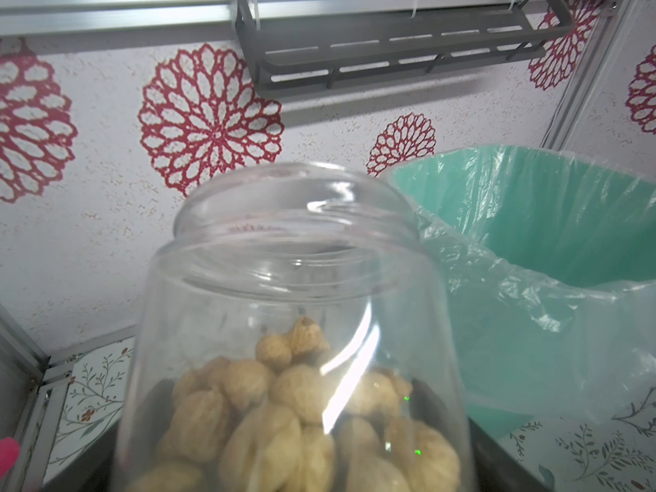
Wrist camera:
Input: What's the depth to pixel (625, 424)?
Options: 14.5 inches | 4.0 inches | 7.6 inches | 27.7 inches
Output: 14.5 inches
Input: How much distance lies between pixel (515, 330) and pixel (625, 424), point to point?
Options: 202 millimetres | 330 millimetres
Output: 330 millimetres
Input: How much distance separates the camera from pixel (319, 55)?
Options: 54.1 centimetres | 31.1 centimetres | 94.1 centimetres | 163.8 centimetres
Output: 31.1 centimetres
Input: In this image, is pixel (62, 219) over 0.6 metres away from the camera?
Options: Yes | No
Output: No
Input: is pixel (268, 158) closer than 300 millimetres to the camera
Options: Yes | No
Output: No
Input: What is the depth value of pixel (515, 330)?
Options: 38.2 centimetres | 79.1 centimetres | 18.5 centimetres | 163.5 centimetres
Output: 18.5 centimetres
